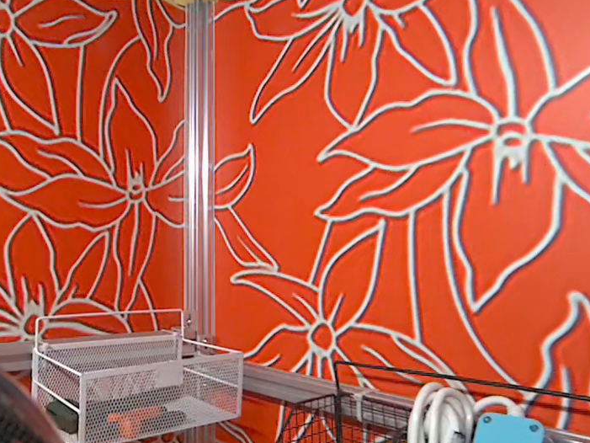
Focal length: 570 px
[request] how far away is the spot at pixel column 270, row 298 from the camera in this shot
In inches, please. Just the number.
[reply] 33
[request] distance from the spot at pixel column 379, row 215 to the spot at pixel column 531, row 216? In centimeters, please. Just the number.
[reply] 16
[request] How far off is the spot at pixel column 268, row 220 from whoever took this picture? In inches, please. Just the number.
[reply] 33
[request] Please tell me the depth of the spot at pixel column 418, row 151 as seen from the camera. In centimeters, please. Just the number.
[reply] 70
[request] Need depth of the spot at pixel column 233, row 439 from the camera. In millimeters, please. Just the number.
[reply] 879
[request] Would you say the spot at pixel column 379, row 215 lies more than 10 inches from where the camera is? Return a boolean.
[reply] true
